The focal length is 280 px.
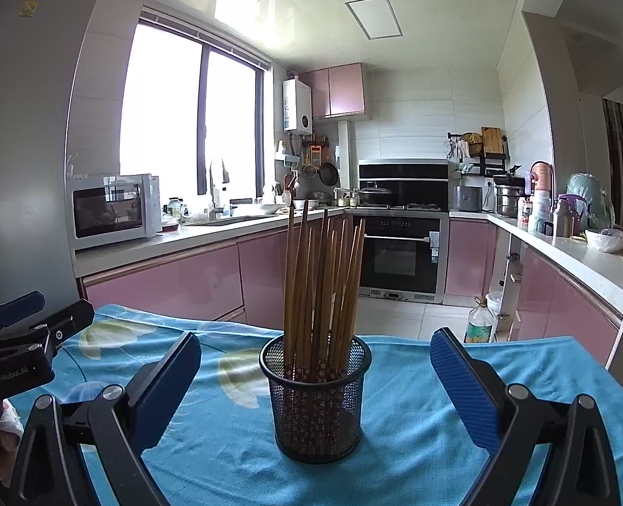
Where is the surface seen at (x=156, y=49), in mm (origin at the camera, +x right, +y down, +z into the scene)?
(-1001, -1309, 1263)

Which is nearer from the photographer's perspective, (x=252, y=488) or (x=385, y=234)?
(x=252, y=488)

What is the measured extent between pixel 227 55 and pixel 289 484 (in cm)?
252.6

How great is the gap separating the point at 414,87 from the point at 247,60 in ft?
5.401

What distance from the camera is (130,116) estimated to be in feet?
4.072

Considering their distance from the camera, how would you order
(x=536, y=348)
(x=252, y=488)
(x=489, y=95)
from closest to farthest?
(x=252, y=488)
(x=536, y=348)
(x=489, y=95)

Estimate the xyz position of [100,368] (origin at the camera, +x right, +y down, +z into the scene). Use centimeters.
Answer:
(-30.6, 16.6, 30.0)

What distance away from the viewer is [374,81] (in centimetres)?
255.1

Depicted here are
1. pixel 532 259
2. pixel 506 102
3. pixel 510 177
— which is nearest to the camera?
pixel 532 259

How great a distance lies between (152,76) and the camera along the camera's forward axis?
1307mm

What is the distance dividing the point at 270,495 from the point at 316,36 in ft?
8.558

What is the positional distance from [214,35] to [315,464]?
2408 millimetres

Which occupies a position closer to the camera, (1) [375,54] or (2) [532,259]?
(2) [532,259]

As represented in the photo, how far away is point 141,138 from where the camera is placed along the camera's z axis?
1355 millimetres

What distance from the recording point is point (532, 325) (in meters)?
0.785

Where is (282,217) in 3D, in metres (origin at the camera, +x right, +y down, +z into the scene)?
(-0.177, -0.216, 1.692)

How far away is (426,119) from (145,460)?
9.899ft

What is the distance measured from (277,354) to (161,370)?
0.164m

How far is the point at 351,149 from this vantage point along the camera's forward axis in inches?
110.93

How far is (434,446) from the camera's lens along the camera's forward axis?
196mm

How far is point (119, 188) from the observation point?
835 millimetres

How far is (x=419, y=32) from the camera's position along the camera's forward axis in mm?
1638

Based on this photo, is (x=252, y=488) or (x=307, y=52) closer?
(x=252, y=488)
